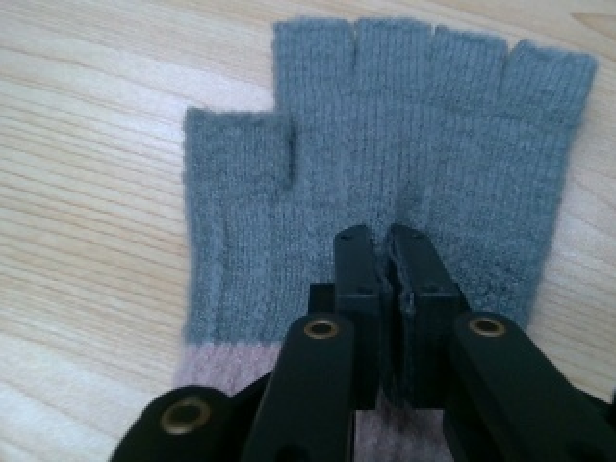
Question: Which is the more faraway one, the spot at pixel <181, 126> or the spot at pixel <536, 251>?
Answer: The spot at pixel <181, 126> lies farther out.

Question: Which is further off, the spot at pixel <545, 58> or the spot at pixel <453, 285>?
Answer: I think the spot at pixel <545, 58>.

Question: The spot at pixel <77, 151>: more than 100 millimeters from the lens or not? (yes/no)
Answer: yes

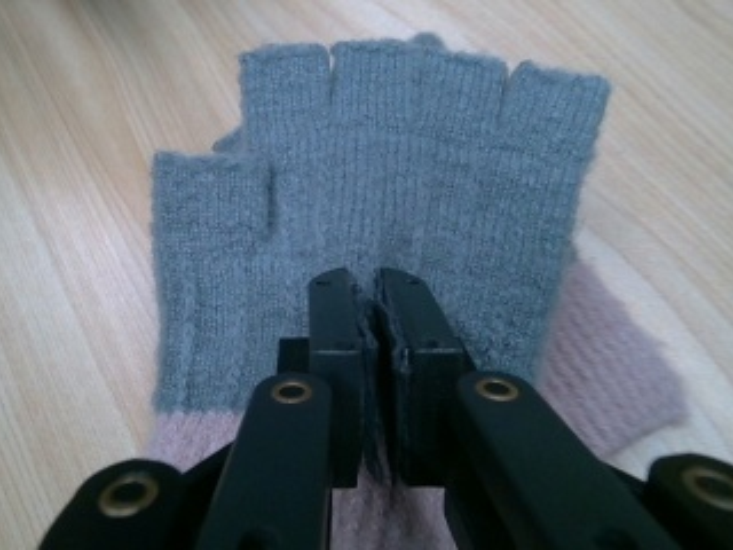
Question: Which is the more faraway one, the spot at pixel <152, 523> or the spot at pixel <495, 280>?
Answer: The spot at pixel <495, 280> lies farther out.

Question: Which is further off, the spot at pixel <321, 324> or the spot at pixel <582, 129>?
Answer: I think the spot at pixel <582, 129>.

Question: The spot at pixel <718, 411>: more than 88 millimeters from the lens or not? (yes/no)
Answer: yes

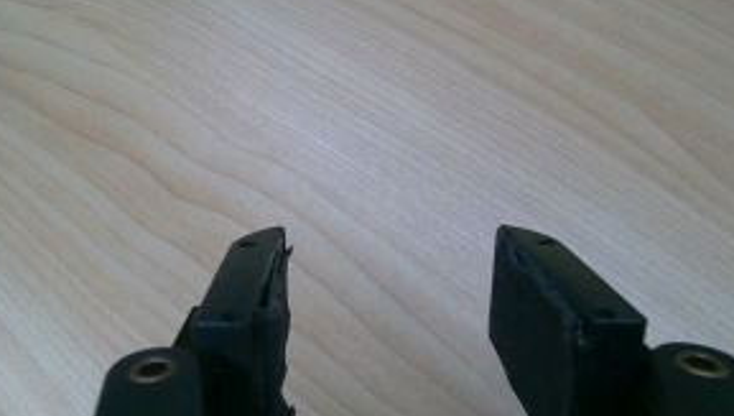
Question: Which is the more faraway one, the spot at pixel <625, 21> or the spot at pixel <730, 264>?
Answer: The spot at pixel <625, 21> lies farther out.

Question: Which is further off, the spot at pixel <194, 325> or the spot at pixel <223, 167>?
Answer: I think the spot at pixel <223, 167>.

Question: The spot at pixel <475, 407>: more than 80 millimeters from the lens or not? (yes/no)
Answer: yes

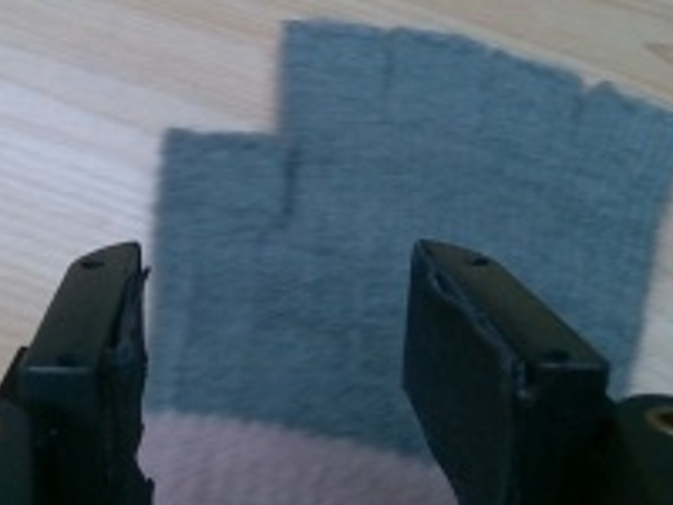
Question: Which is the more faraway one, the spot at pixel <95, 385> or the spot at pixel <398, 496>?
Answer: The spot at pixel <398, 496> lies farther out.

Question: The spot at pixel <294, 291>: more than 200 millimeters from the lens or not? (yes/no)
Answer: no

